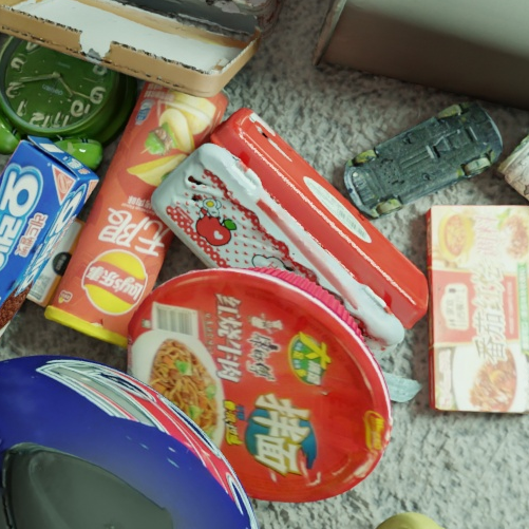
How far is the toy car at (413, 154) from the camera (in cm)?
74.5
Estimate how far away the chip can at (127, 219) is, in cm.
75.4
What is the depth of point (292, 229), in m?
0.667
